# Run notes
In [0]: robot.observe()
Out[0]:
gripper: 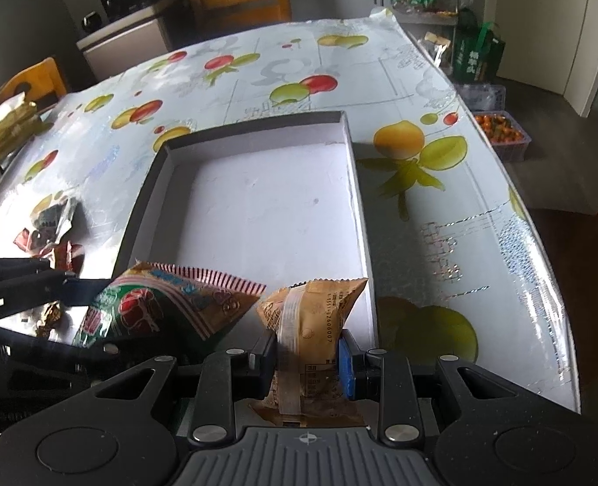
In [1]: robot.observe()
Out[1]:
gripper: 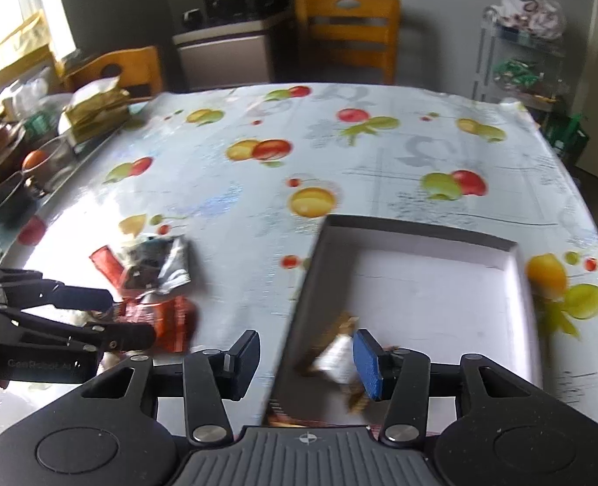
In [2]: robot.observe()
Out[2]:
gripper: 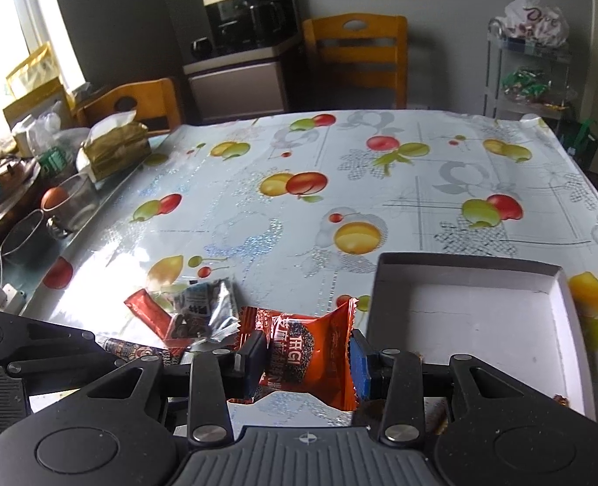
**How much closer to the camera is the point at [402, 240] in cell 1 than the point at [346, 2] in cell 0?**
86.3 centimeters

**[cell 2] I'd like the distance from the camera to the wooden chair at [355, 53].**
119.2 centimeters

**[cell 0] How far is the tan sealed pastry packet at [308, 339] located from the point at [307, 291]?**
2.5 centimeters

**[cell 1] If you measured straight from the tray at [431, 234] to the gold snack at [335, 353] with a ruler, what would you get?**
14.9 centimeters

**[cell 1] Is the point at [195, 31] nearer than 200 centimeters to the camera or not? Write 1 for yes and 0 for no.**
1

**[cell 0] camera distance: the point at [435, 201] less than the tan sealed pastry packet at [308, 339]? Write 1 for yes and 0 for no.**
0

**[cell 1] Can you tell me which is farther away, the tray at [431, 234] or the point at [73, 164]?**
the point at [73, 164]

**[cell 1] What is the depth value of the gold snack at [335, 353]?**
22.1 centimeters

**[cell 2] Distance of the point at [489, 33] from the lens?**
95.4 centimeters

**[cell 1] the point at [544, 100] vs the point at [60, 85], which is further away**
the point at [544, 100]

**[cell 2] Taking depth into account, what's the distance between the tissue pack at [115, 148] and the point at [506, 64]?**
140.8 centimeters

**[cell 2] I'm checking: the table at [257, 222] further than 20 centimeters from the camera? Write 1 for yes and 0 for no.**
1

